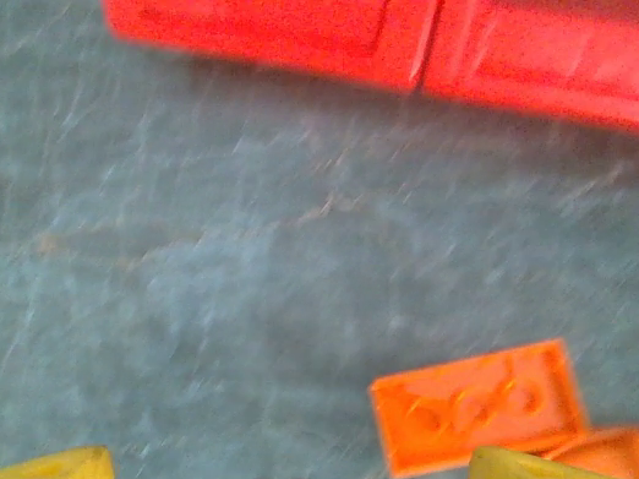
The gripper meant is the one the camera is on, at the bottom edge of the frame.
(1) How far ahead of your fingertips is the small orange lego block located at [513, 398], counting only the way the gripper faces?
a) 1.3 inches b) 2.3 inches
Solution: b)
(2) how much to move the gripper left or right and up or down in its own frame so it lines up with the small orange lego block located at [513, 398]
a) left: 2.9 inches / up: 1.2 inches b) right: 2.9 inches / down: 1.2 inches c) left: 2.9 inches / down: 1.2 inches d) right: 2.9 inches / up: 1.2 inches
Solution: b)
